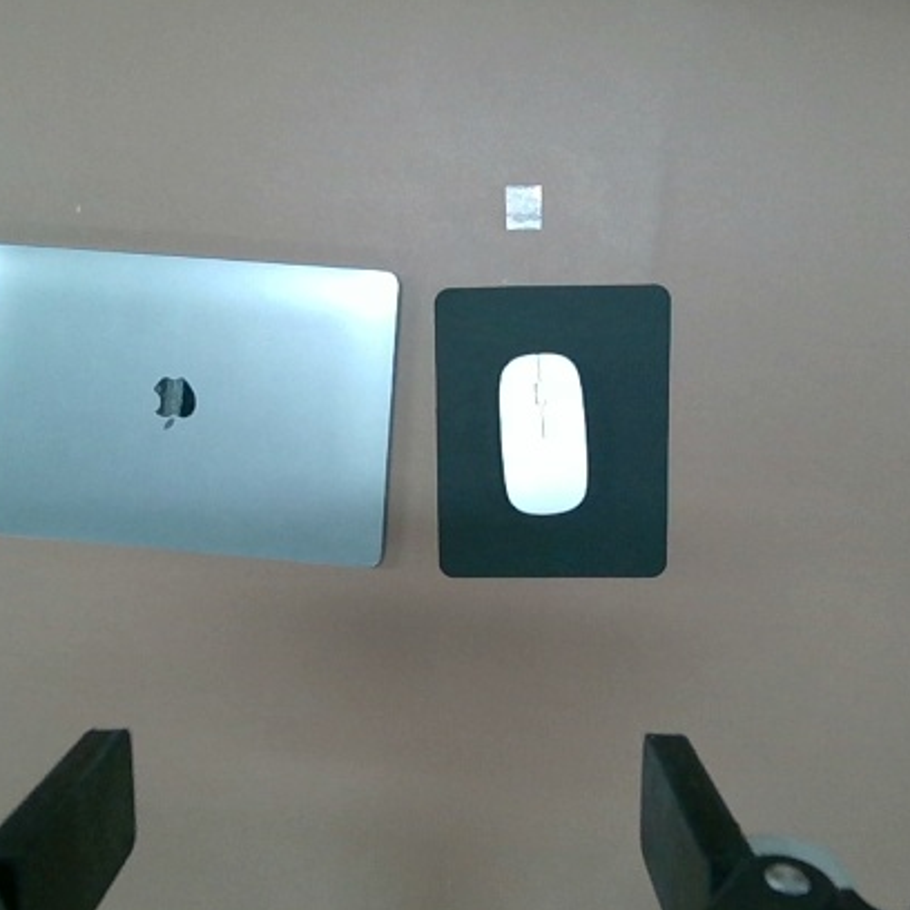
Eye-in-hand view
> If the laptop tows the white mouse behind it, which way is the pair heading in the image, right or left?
left
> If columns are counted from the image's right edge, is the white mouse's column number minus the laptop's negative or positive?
negative
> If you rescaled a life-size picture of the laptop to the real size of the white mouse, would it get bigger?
no
